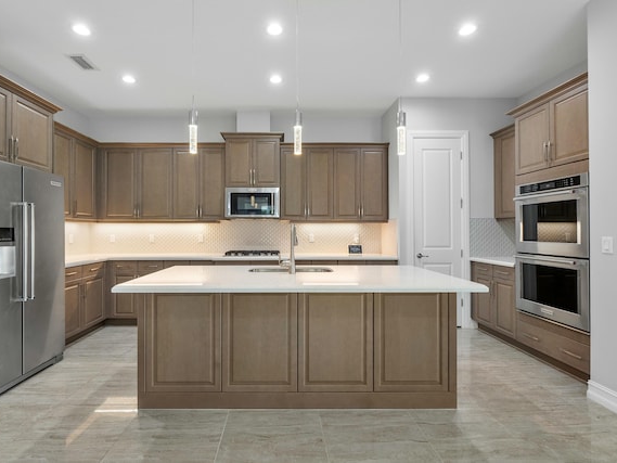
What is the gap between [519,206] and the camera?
13.8 ft

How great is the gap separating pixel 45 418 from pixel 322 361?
185 cm

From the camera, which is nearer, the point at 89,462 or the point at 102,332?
the point at 89,462

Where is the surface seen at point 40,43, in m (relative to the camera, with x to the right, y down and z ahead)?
(-2.38, -1.67, 3.68)

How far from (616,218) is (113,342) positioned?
4785 millimetres

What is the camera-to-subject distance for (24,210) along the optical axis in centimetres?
323

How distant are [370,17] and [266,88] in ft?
5.92

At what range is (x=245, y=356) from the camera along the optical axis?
9.30ft

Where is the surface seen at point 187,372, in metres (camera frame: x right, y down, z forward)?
(-0.82, 0.95, 2.82)

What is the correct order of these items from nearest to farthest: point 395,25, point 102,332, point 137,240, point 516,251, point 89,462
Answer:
point 89,462 → point 395,25 → point 516,251 → point 102,332 → point 137,240

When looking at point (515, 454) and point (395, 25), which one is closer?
point (515, 454)

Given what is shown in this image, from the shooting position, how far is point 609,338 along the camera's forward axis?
9.64 feet

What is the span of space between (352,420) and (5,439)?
207 cm

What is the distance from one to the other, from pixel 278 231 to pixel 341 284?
139 inches

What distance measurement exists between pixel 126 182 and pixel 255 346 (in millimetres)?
3887

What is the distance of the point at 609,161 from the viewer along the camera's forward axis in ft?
9.65

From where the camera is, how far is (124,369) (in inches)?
146

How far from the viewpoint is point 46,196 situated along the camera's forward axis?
11.8 ft

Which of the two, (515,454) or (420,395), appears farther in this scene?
(420,395)

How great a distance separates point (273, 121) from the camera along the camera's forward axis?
6050 millimetres

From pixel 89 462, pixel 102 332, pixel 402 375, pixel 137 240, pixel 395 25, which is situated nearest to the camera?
pixel 89 462

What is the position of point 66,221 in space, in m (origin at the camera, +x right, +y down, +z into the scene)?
(-3.00, -0.12, 5.14)

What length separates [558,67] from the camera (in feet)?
14.6
